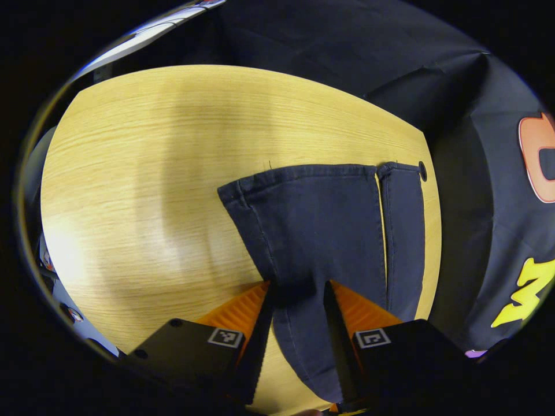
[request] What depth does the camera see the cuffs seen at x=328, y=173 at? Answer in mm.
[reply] That's 181mm.
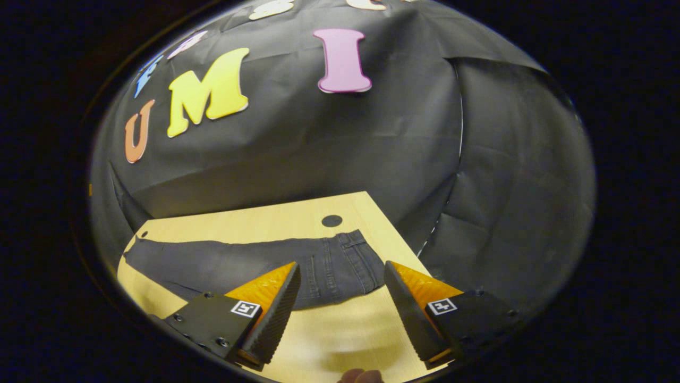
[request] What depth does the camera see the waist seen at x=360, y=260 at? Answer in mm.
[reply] That's 271mm.
